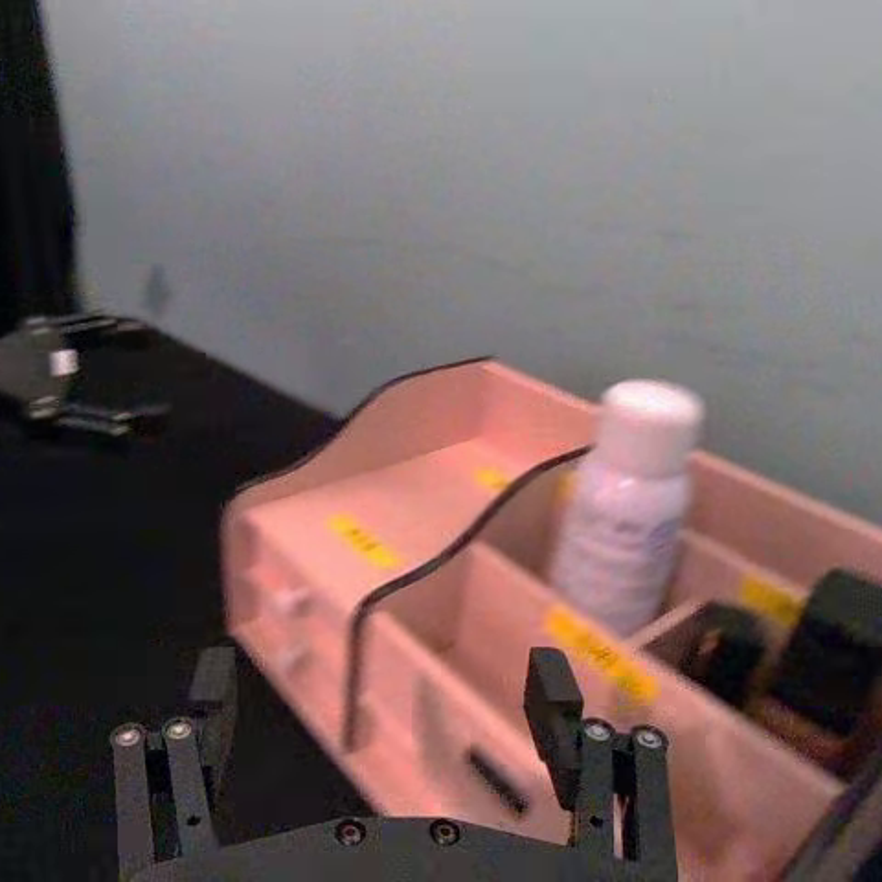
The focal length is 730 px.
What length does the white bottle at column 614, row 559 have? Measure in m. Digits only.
0.098

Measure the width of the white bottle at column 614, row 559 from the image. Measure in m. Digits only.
0.040

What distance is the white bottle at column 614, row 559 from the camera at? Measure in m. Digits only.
0.280

